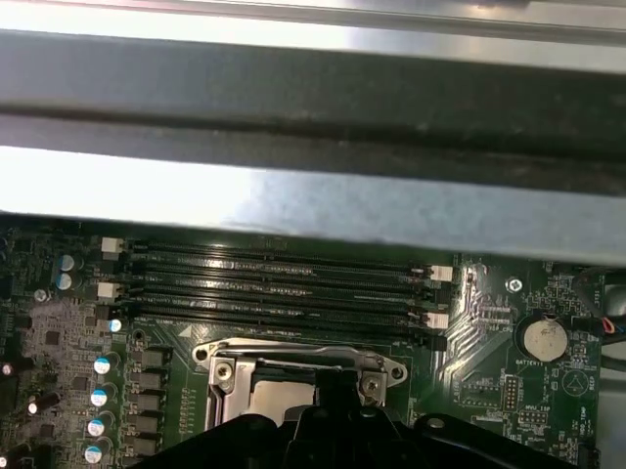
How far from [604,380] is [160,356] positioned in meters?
0.222

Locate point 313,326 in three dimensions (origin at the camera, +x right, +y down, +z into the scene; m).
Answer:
(0.001, 0.042, 0.185)

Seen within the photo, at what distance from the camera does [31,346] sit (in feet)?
0.618

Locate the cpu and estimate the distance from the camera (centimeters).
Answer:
(279, 397), 17.7 centimeters

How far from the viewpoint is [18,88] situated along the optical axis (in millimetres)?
39

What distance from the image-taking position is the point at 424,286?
176 mm

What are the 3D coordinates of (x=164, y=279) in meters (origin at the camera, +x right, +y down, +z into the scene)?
(-0.070, 0.020, 0.186)

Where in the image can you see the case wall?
(313, 106)

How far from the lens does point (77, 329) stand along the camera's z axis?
0.618ft

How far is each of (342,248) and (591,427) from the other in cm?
14.5

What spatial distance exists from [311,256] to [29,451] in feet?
0.538

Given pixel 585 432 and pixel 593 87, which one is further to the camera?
pixel 585 432

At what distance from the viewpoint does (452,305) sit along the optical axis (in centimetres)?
18.5

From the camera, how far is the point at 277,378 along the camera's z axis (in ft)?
0.589

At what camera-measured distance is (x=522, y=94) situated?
0.121ft

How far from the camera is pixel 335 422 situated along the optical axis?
0.365ft

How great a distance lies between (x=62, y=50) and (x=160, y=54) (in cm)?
1.0

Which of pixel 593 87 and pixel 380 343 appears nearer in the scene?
pixel 593 87
